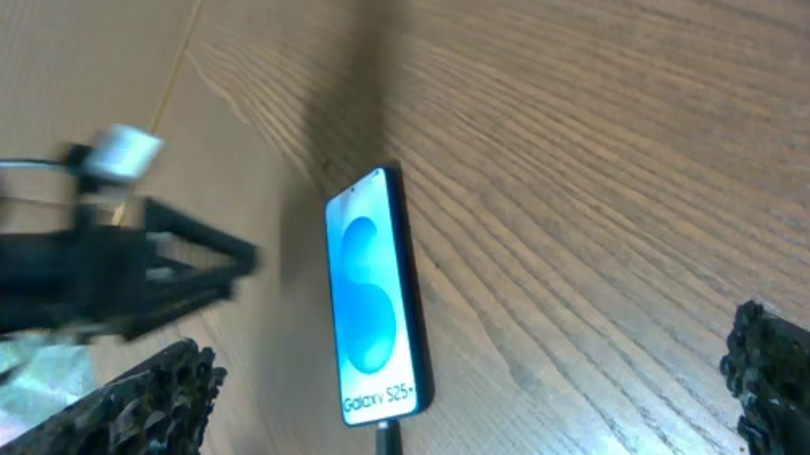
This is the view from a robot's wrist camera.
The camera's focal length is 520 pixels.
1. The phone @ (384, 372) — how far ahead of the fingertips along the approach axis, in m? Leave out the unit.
0.162
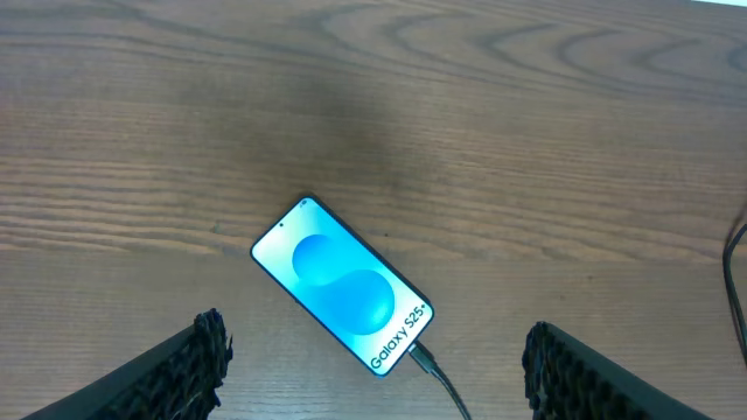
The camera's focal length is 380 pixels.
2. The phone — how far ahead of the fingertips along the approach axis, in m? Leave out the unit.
0.187
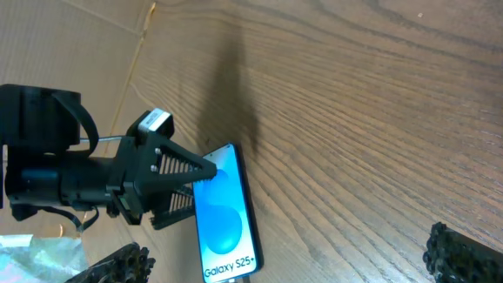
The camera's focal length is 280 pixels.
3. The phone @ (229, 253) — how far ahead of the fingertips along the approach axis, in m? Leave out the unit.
0.165
